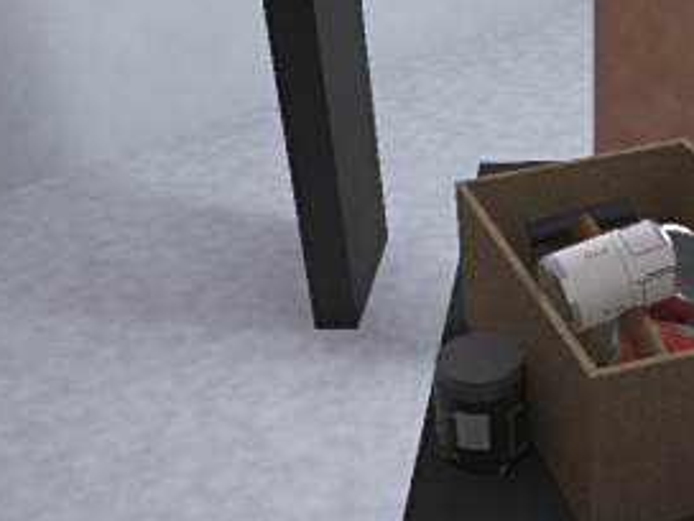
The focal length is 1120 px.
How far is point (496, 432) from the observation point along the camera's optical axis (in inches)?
38.81

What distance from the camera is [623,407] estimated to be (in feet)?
2.835

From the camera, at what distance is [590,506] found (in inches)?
35.69

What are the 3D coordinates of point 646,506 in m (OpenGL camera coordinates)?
(0.254, -0.208, -0.920)

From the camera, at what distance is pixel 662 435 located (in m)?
0.886

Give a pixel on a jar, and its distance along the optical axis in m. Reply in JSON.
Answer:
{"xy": [483, 404], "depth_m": 0.970}

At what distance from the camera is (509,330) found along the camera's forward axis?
3.498 feet

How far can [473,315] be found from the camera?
3.962 feet

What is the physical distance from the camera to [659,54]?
226.1 centimetres

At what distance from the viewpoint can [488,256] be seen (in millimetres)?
1091

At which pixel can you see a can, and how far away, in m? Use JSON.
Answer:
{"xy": [611, 274], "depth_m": 0.964}

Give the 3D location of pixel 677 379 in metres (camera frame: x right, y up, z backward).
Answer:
(0.260, -0.093, -0.862)
